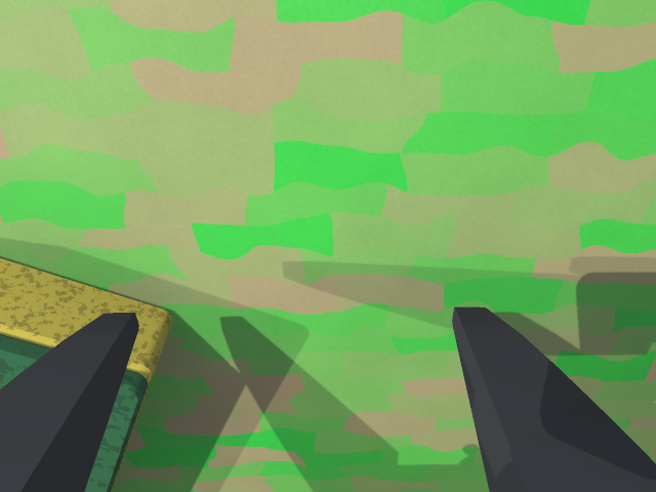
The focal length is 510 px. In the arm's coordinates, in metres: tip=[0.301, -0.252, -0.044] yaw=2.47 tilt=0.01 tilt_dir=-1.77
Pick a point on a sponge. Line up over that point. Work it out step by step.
Sponge: at (56, 316)
Going straight down, the gripper lands at: (300, 248)
Offset right in the image ~ -0.062 m
Offset up in the image ~ -0.009 m
Image right, in the arm's axes = (cos(yaw), sin(yaw)) = (cos(2.47), sin(2.47)) = (-0.783, 0.622)
Image up, in the arm's axes = (-sin(yaw), cos(yaw)) = (-0.622, -0.783)
Move = offset right * image right + offset up * image up = -0.062 * (-0.783, 0.622) + (-0.009) * (-0.622, -0.783) = (0.054, -0.032) m
Target = tip + move = (0.301, -0.252) + (0.054, -0.032) = (0.355, -0.284) m
Distance to move = sqrt(0.054**2 + (-0.032)**2) = 0.063 m
Already lined up (within 0.02 m)? 0.063 >= 0.02, so no
